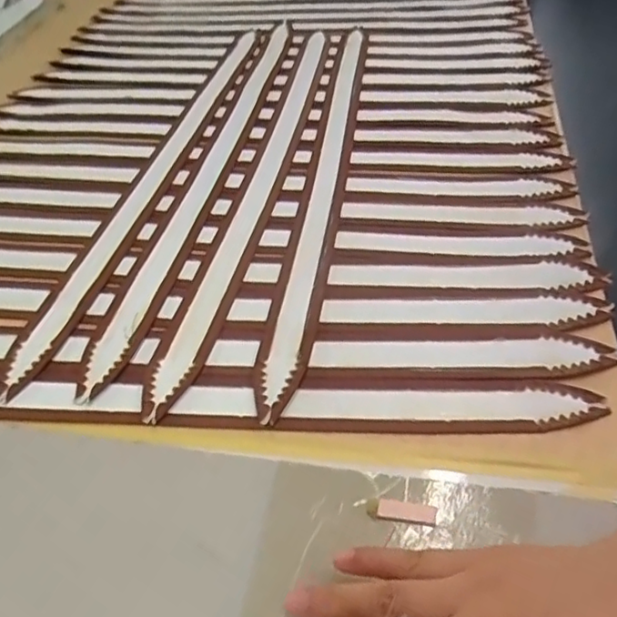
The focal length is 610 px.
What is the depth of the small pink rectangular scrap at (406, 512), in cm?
31.4
